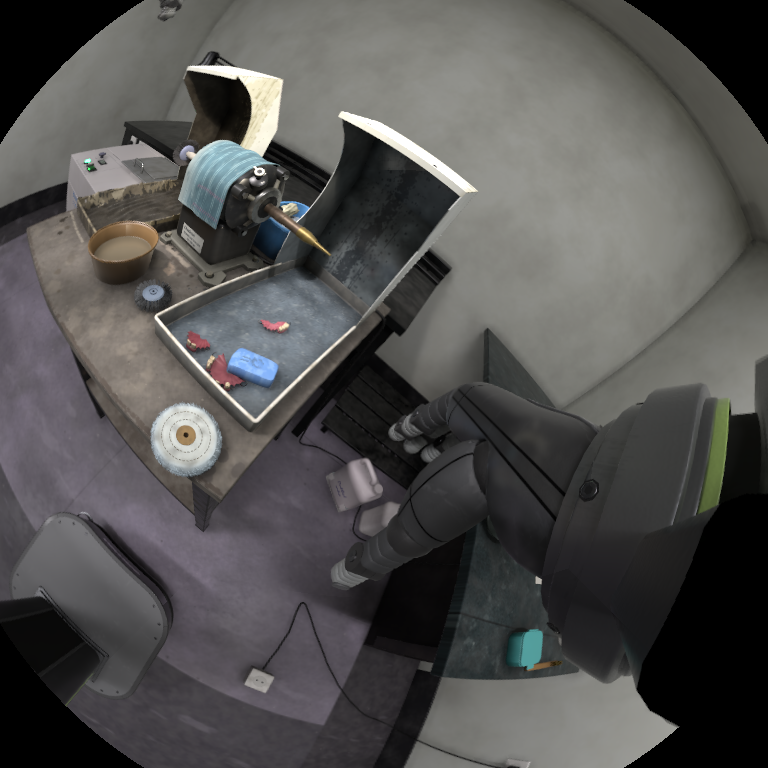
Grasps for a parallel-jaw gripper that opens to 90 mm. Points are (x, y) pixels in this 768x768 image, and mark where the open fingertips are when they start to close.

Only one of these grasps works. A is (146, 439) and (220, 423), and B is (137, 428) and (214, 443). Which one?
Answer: A

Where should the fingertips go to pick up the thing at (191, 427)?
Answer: [[147, 440], [225, 440]]

